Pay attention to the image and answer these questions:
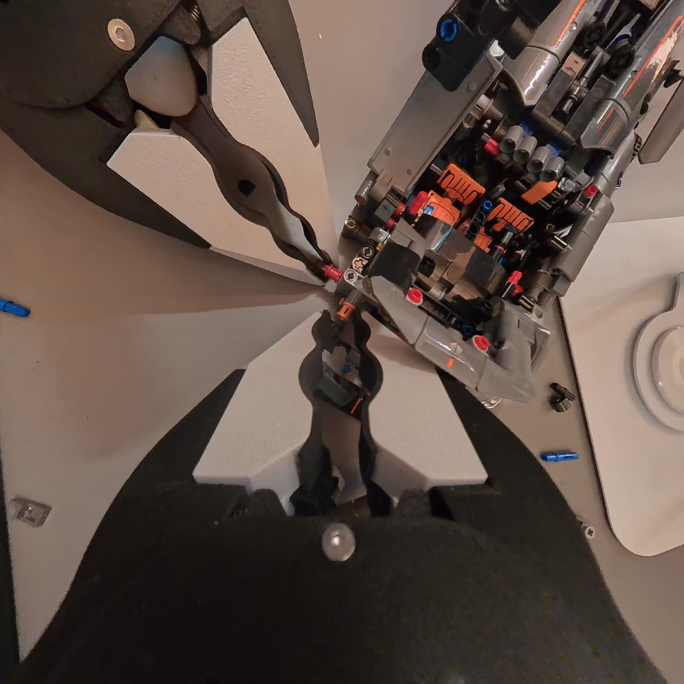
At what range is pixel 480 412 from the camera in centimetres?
8.0

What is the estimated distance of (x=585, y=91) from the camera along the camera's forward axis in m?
0.129

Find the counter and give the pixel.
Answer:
(108, 369)

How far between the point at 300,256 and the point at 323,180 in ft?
0.120

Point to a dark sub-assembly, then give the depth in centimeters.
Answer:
[342,384], 14.9 centimeters

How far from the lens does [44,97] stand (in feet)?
0.260

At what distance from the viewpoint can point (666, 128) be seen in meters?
0.138

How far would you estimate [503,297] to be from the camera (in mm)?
152

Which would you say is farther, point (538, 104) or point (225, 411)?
point (538, 104)

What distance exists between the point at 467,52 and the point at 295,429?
0.394 ft

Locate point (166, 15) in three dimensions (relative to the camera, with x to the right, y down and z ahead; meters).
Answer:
(-0.048, -0.089, 0.079)

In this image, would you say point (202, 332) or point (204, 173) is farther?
point (202, 332)

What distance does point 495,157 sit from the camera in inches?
5.72

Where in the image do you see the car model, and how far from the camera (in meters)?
(482, 234), 0.159 meters

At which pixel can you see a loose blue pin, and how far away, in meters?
(559, 456), 0.186 meters

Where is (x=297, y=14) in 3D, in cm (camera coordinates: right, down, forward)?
(-2.9, -21.0, 18.7)

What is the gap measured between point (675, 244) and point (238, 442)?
33.5 cm

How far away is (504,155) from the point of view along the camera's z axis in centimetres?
14.1

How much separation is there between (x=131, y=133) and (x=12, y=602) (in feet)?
0.671

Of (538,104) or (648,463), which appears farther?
(648,463)

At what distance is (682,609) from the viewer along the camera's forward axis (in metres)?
0.197
